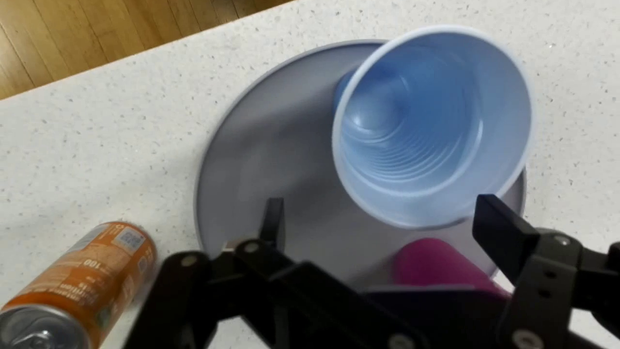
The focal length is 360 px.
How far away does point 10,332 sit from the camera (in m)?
0.184

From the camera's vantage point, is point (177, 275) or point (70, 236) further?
point (70, 236)

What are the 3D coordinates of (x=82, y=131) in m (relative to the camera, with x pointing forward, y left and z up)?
(0.256, 0.166, 0.031)

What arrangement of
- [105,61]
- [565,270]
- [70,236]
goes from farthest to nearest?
[105,61] → [70,236] → [565,270]

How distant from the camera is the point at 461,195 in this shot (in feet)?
0.597

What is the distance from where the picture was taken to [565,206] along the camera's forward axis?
30.9cm

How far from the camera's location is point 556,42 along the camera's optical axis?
0.875ft

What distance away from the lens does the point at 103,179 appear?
0.268 meters

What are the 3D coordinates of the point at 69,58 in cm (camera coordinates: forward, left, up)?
(102.6, 70.1, 33.6)

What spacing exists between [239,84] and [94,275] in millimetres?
156

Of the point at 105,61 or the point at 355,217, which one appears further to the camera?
the point at 105,61

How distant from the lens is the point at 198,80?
25.3 cm

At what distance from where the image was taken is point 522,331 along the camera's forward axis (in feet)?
0.238

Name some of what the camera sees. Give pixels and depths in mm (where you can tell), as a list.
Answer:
- blue cup (426, 125)
- magenta cup (435, 264): 273 mm

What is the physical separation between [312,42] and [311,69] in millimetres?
19

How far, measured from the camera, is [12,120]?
0.249 m

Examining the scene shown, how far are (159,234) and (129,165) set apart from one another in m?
0.060

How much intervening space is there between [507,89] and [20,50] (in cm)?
129.7
